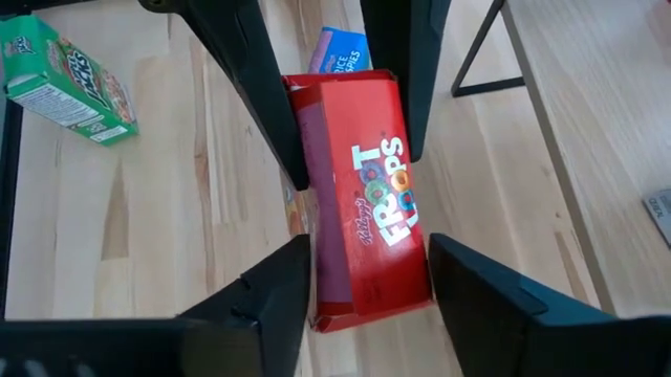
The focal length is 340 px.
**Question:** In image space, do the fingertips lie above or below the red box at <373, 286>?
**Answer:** In the frame, the fingertips are above the red box at <373, 286>.

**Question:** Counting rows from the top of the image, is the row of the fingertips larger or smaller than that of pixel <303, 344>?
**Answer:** The row number is smaller for the fingertips.

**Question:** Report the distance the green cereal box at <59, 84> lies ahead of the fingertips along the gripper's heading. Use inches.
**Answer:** Approximately 8.5 inches.

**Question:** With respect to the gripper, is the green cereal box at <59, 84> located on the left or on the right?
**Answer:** I'm going with left.

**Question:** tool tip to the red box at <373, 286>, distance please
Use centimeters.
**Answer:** Estimated at 2.2 centimeters.

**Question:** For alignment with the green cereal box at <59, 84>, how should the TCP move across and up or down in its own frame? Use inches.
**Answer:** Go 10.4 inches to the left and 1.5 inches up.

